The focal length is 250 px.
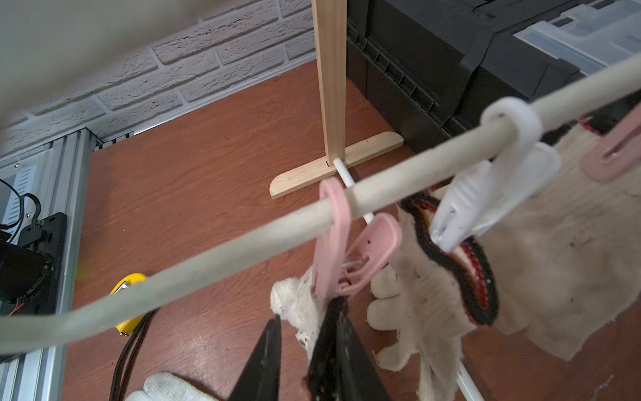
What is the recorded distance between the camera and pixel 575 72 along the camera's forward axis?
0.632 feet

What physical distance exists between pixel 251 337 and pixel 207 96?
50.9 cm

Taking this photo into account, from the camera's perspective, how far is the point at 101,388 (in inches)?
11.05

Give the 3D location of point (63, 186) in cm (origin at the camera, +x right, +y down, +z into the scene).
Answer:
(-47.4, -2.4, 43.2)

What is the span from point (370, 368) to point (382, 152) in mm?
348

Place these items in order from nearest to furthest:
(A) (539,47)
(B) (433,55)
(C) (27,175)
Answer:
(A) (539,47) < (B) (433,55) < (C) (27,175)

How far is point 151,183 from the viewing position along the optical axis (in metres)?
0.42

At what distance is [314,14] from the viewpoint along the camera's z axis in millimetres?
199

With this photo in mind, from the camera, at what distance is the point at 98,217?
1.296 feet

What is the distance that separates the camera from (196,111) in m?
0.49

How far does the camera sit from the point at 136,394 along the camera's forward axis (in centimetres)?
26.6

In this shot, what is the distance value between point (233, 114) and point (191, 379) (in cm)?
40.0

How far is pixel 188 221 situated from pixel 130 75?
1.107 ft

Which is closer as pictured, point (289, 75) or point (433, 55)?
point (433, 55)

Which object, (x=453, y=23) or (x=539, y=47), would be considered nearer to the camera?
(x=539, y=47)

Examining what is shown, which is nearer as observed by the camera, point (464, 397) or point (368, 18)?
point (464, 397)

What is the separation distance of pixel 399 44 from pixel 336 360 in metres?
0.35

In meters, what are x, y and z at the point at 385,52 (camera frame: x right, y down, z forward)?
(0.090, -0.195, 0.346)

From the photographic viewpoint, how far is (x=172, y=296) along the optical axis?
8.6cm

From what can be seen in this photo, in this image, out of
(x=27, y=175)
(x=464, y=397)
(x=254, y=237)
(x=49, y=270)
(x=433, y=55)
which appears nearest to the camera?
(x=254, y=237)

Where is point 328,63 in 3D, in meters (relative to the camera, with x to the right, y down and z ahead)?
(0.007, -0.122, 0.233)

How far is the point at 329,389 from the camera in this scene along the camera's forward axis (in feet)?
0.28

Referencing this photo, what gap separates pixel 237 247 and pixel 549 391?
0.33 meters
